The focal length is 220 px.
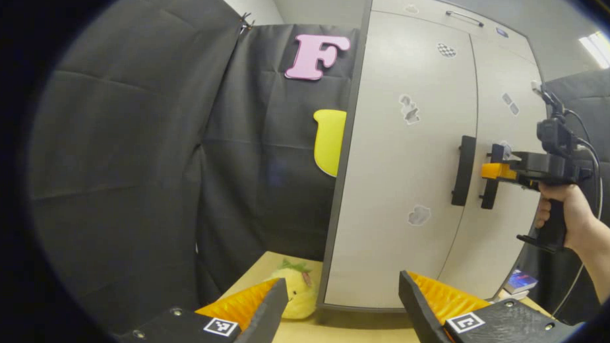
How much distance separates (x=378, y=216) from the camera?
1.316ft

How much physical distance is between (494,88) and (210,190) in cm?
118.8

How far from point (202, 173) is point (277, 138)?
1.409ft

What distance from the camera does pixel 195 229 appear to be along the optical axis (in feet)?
2.927

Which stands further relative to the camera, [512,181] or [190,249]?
[190,249]

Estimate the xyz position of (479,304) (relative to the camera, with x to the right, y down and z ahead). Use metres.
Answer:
(0.092, 0.086, 0.063)

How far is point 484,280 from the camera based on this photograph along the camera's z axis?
354 mm

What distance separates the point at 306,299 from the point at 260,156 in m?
0.723

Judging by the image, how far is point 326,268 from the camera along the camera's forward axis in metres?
0.437

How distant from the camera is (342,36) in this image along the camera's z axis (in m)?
1.040

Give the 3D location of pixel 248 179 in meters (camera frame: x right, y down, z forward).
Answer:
(-0.272, 0.040, 0.992)

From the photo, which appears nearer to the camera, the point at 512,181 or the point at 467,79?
the point at 512,181

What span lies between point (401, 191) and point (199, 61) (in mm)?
1045

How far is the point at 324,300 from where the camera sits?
1.482ft

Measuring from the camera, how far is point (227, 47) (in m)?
0.941

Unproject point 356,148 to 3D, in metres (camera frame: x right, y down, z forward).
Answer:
(0.099, -0.052, 0.398)

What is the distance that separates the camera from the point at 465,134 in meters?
0.345

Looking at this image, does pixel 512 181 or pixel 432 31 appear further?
pixel 432 31

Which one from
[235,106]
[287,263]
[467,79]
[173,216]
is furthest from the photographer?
[235,106]

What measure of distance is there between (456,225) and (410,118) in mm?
289

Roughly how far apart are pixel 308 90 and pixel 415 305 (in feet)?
3.500

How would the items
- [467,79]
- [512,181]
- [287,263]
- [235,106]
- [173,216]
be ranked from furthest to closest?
[235,106]
[173,216]
[287,263]
[467,79]
[512,181]

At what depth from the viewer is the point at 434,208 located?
1.229 feet
